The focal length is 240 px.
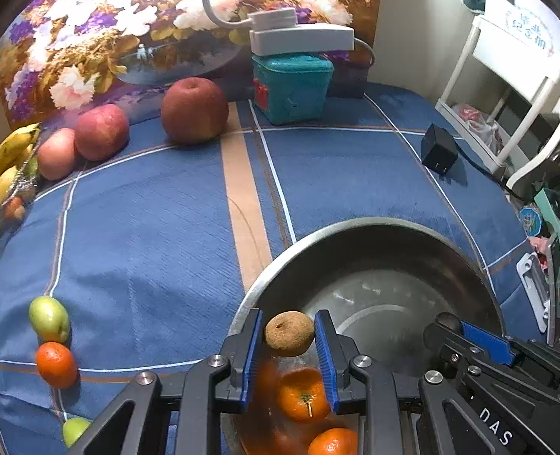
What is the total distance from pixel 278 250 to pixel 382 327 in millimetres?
100

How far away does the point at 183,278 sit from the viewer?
0.162 meters

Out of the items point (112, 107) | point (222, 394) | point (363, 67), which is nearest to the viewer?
point (222, 394)

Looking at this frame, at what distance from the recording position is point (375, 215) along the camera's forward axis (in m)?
0.205

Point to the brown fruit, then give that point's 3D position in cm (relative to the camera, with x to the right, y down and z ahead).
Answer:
(289, 334), at (0.4, 4.8, 10.0)

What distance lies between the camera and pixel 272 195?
0.206 meters

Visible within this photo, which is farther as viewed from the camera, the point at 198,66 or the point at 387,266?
the point at 198,66

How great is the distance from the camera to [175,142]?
24.3 cm

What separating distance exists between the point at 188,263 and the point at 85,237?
12.3cm

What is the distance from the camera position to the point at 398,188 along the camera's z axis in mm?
230

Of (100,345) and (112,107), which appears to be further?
(112,107)

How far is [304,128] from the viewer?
0.269 m

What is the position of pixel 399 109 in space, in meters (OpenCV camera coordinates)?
(0.204, -0.210, 0.341)

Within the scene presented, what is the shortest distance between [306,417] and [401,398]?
0.071 metres

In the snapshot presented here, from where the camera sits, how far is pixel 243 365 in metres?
0.072

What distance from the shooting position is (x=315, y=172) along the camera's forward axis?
8.93 inches

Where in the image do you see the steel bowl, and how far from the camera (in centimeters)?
(360, 232), 16.6 centimeters

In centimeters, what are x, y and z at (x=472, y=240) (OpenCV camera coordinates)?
(21.6, 0.8, 20.4)

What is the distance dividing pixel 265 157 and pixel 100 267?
18.7cm
